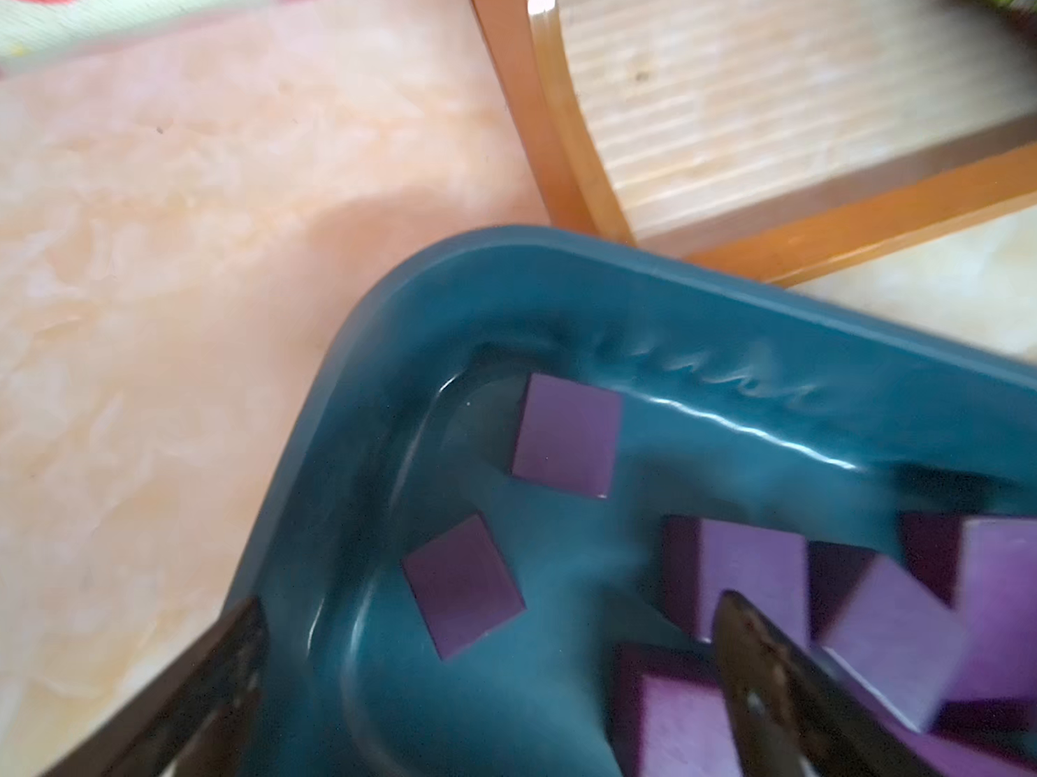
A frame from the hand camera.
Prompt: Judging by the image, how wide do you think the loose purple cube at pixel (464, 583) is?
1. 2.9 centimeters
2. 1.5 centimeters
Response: 1.

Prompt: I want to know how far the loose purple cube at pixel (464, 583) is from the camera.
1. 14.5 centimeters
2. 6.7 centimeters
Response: 1.

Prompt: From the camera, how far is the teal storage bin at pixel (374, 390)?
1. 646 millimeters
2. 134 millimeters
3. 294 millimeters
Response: 2.

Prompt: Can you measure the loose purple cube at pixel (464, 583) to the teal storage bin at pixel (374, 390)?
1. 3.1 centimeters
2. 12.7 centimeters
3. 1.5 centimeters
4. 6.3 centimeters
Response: 4.

